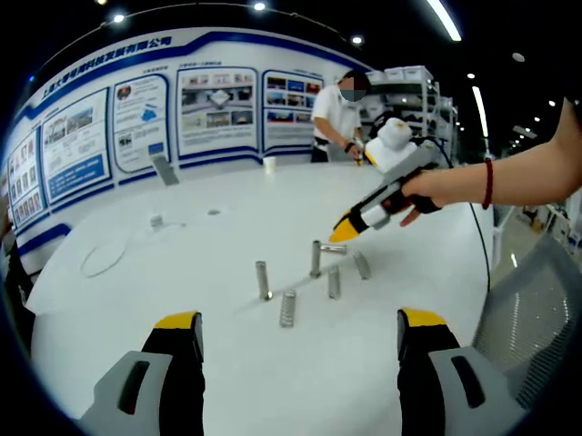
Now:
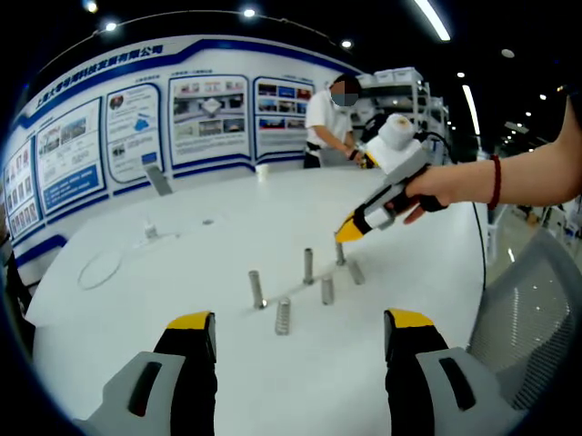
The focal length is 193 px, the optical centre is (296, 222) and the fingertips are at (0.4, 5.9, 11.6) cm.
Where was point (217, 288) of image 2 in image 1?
[221, 279]
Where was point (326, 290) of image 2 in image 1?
[333, 284]
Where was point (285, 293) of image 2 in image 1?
[290, 286]
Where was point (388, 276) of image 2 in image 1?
[394, 273]
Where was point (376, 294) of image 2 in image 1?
[384, 291]
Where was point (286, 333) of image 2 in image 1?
[291, 326]
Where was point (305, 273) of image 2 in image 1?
[312, 266]
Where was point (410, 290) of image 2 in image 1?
[416, 288]
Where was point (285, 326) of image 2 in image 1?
[289, 318]
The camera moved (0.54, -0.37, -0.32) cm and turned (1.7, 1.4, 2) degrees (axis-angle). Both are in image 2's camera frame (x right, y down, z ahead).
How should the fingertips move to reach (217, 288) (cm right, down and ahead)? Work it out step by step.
Match in image 1: (221, 279)
Lens distortion: small
With the camera's turn undone = (221, 279) rotated by (-1.7, -1.4, -2) degrees = (217, 289)
Parallax in y = 289 − 288 = 1 px, too small to triangulate
Estimated depth ≈ 27.0 cm
Right of the camera ≈ -12.2 cm
Down from the camera ≈ 10.2 cm
Offset = (right, down, depth) − fingertips = (-12.2, 10.2, 27.0) − (0.4, 5.9, 11.6) = (-12.6, 4.3, 15.4) cm
Between the fingers? no
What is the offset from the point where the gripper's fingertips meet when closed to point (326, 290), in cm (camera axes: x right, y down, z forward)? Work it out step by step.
Match in image 1: (333, 284)
Lens distortion: small
With the camera's turn undone = (333, 284) rotated by (-1.7, -1.4, -2) degrees = (331, 289)
Parallax in x = 331 − 326 = 5 px, too small to triangulate
Estimated depth ≈ 25.7 cm
Right of the camera ≈ 4.3 cm
Down from the camera ≈ 9.4 cm
Offset = (right, down, depth) − fingertips = (4.3, 9.4, 25.7) − (0.4, 5.9, 11.6) = (3.9, 3.5, 14.1) cm
Between the fingers? no
